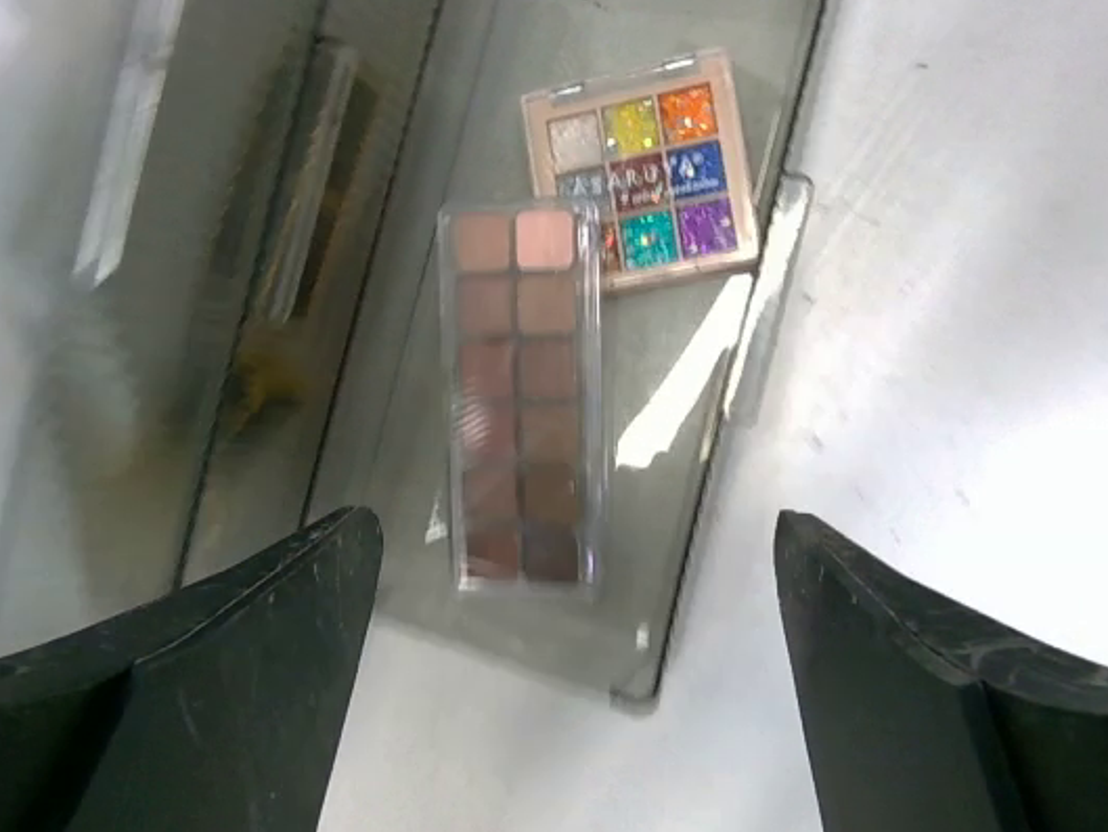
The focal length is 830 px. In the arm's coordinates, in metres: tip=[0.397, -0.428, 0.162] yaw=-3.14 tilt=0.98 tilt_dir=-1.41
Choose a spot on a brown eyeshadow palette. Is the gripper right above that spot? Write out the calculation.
Brown eyeshadow palette: pixel (518, 263)
Spot straight below the gripper: (677, 517)
Gap right in the image: about -0.048 m
Gap up in the image: about 0.082 m
Image right, in the arm's axes = (cos(yaw), sin(yaw)) = (cos(-3.14), sin(-3.14)) = (-1.000, -0.002)
Image up, in the arm's axes = (-sin(yaw), cos(yaw)) = (0.002, -1.000)
Move = gap right * image right + gap up * image up = -0.048 * (-1.000, -0.002) + 0.082 * (0.002, -1.000) = (0.048, -0.082) m
Target = tip + move = (0.397, -0.428) + (0.048, -0.082) = (0.445, -0.510) m
Distance to move = sqrt(0.048^2 + (-0.082)^2) = 0.095 m
Lined up (within 0.02 m)? 0.095 >= 0.02, so no
